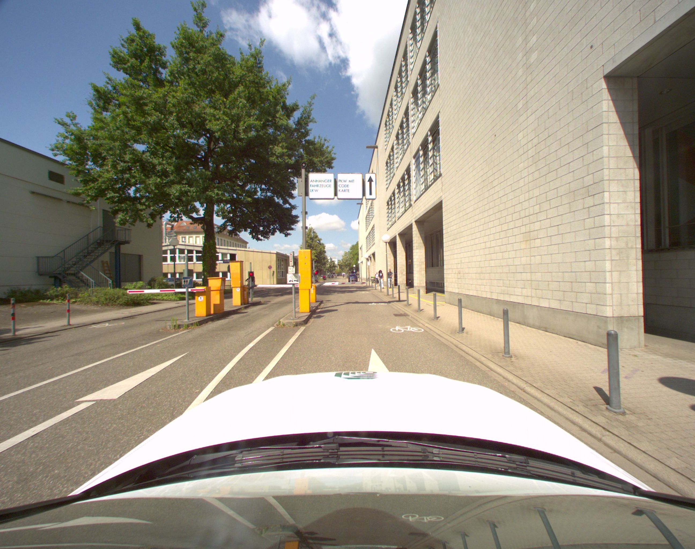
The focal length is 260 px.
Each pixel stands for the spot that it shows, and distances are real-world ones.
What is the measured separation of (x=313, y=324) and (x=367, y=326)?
63.8 inches

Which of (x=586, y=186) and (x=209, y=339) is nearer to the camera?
(x=586, y=186)

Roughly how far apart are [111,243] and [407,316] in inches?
888

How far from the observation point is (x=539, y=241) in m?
6.18

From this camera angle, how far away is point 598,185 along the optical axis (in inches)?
185

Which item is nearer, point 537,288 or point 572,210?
point 572,210

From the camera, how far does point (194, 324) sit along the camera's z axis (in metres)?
7.78

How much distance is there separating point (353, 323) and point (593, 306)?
5446mm

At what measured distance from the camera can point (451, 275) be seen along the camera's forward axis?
11267mm

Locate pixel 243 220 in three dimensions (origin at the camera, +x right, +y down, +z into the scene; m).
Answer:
(-10.18, -4.86, 24.41)

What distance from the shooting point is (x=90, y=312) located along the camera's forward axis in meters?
11.2

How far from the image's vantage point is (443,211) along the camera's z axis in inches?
476

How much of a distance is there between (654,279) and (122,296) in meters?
19.8

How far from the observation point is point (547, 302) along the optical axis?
5.99 metres

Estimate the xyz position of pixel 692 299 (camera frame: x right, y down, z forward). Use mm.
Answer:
(7099, 548, 5427)

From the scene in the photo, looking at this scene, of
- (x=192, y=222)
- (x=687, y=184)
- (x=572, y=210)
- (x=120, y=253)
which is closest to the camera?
(x=572, y=210)

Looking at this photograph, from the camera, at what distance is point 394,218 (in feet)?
85.8

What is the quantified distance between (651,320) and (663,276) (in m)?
1.06

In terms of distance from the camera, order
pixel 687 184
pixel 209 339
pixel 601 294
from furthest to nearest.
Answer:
1. pixel 687 184
2. pixel 209 339
3. pixel 601 294

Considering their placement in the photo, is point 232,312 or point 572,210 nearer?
point 572,210

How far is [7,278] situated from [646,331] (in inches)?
1013

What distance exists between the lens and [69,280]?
48.5 feet

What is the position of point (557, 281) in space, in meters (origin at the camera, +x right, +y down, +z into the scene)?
(4.48, 0.18, 5.69)
